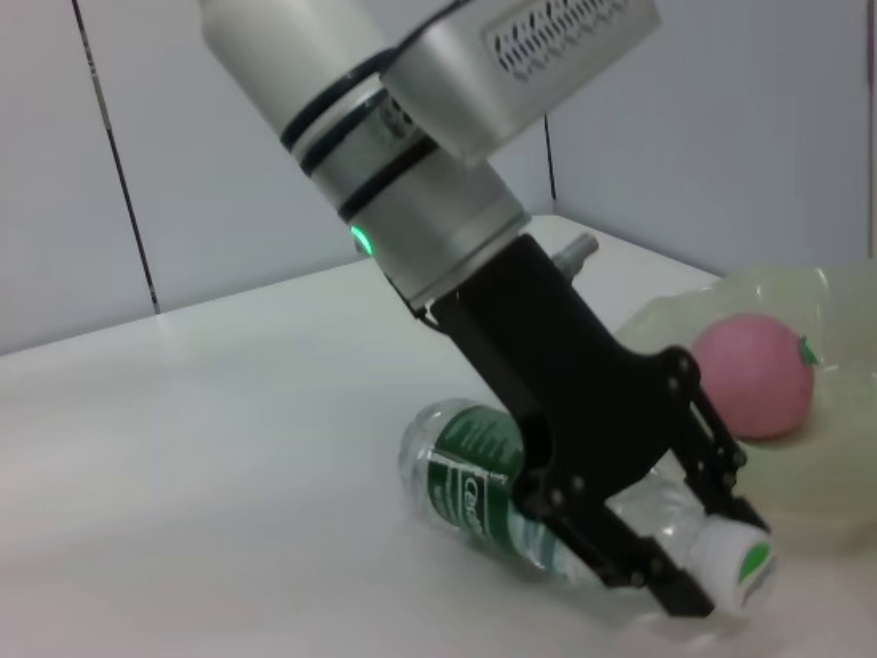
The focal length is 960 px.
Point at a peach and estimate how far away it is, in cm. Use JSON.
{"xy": [753, 376], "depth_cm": 48.6}
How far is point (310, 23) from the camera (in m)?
0.352
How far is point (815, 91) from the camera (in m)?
0.598
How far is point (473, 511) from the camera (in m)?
0.428
